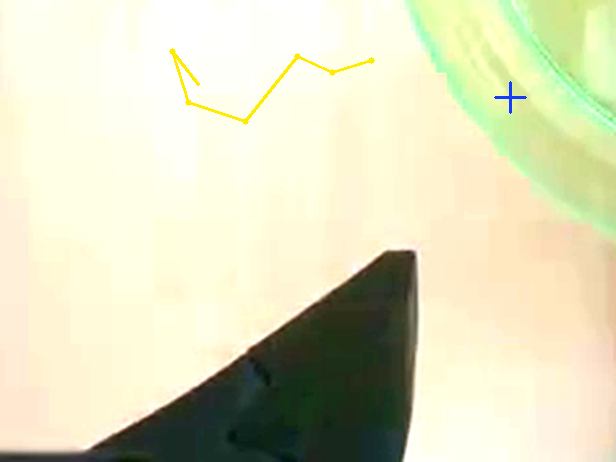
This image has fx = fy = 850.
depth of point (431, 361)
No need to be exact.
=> 151 mm.
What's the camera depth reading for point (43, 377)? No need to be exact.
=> 157 mm.
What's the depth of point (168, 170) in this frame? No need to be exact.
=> 151 mm.
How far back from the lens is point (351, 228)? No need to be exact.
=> 150 mm.
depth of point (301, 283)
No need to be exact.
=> 152 mm.
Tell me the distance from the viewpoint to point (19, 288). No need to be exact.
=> 155 mm.
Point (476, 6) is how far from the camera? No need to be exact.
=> 144 mm.
